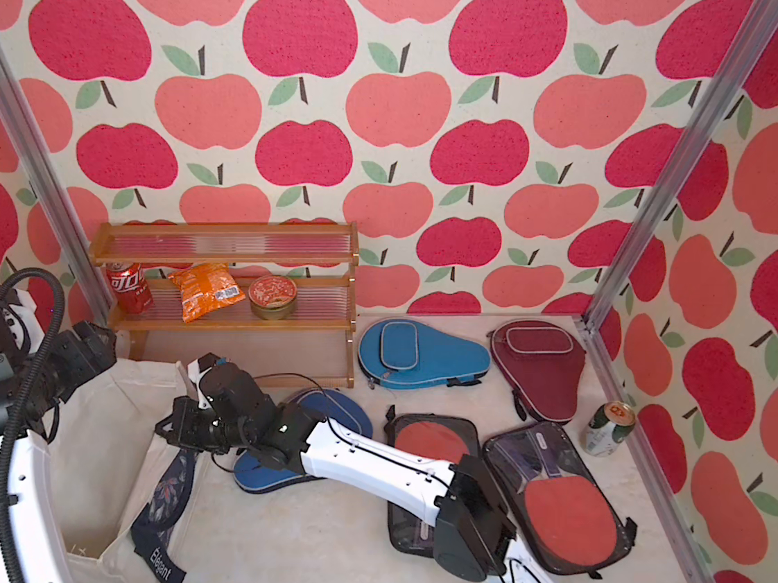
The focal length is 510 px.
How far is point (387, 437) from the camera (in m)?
1.008
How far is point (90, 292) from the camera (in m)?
1.173
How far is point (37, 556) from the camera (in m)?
0.403
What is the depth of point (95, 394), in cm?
85.6
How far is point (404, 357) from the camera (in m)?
1.099
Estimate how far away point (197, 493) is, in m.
0.929
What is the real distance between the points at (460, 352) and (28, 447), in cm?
89.0
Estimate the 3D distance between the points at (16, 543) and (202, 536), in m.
0.525
